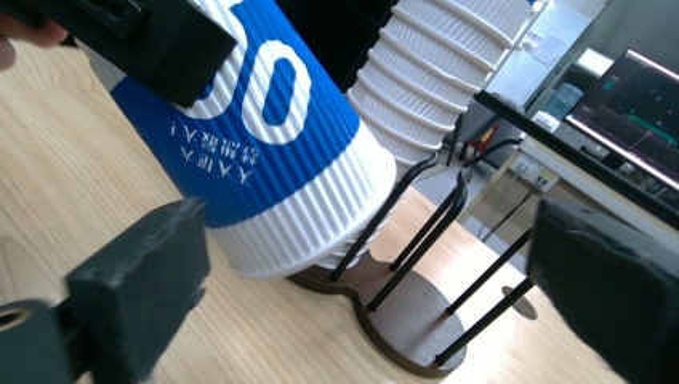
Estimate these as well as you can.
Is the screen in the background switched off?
No, the screen is lit and showing something.
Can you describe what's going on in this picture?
A view from a gripper shows a light wood-grain surface with a holder made of a dark base and black upright rods. Stacked white ribbed cups stand by the holder, and a blue and white item with printed text is tilted in front of them. Behind is a room with a screen and another table or desk.
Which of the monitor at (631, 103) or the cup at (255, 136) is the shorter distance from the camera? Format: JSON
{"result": "cup"}
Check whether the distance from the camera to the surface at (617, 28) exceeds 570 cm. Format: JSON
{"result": false}
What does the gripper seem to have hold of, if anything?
It seems to be holding a blue and white ribbed cup, tilted at an angle.
